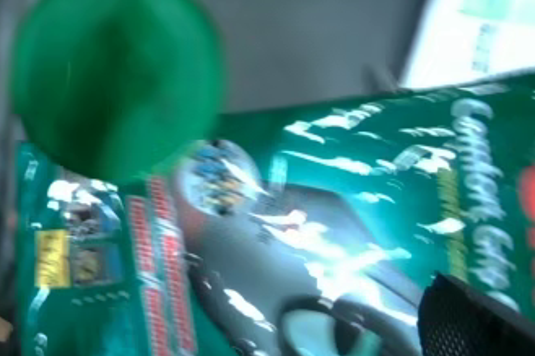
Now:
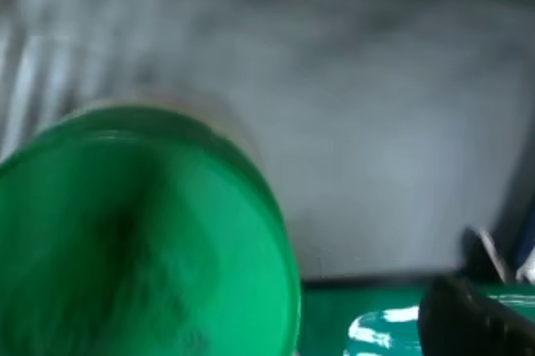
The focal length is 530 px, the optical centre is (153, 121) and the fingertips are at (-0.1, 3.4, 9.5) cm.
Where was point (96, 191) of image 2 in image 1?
[96, 11]
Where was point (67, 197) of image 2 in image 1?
[79, 17]
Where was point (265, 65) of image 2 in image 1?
out of view
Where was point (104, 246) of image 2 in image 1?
[102, 44]
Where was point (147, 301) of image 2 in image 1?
[130, 76]
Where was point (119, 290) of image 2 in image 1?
[114, 72]
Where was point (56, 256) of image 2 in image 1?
[74, 55]
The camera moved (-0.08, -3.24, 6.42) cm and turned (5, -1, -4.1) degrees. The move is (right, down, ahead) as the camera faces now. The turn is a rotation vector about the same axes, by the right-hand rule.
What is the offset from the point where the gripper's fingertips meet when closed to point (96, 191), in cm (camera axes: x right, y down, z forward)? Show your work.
Match in image 1: (96, 11)
Lens distortion: small
Without the rotation = (96, 11) rotated by (-5, 1, 4.1) degrees = (112, 55)
Disparity in y = 55 - 191 = -136 px
Pixels from centre = 55 - 121 = -66 px
Depth = (focal length * move down - pixels from centre * move ahead) / disparity = (530 * (-3.24) - (-66) * 6.42) / (-136) = (-1717.2 - (-423.72)) / (-136) = -1293.48 / (-136) = 9.5 cm
Right of the camera = (x - centre x) * depth / focal length = (96 - 153) * 9.5 / 530 = -1.0 cm
Down from the camera = (y - centre y) * depth / focal length = (191 - 121) * 9.5 / 530 = 1.3 cm
Offset = (right, down, depth) - fingertips = (-1.0, 1.3, 9.5) - (-0.1, 3.4, 9.5) = (-0.9, -2.1, 0.0) cm
If I closed now, would that point be between the fingertips? no
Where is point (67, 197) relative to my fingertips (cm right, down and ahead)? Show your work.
Match in image 1: (79, 17)
Lens distortion: small
Without the rotation = (79, 17) rotated by (-5, 1, 4.1) degrees = (95, 60)
Disparity in y = 60 - 197 = -137 px
Pixels from centre = 60 - 121 = -61 px
Depth = (focal length * move down - pixels from centre * move ahead) / disparity = (530 * (-3.24) - (-61) * 6.42) / (-137) = (-1717.2 - (-391.62)) / (-137) = -1325.58 / (-137) = 9.7 cm
Right of the camera = (x - centre x) * depth / focal length = (67 - 153) * 9.7 / 530 = -1.6 cm
Down from the camera = (y - centre y) * depth / focal length = (197 - 121) * 9.7 / 530 = 1.4 cm
Offset = (right, down, depth) - fingertips = (-1.6, 1.4, 9.7) - (-0.1, 3.4, 9.5) = (-1.5, -2.0, 0.2) cm
If I closed now, would that point be between the fingertips? maybe
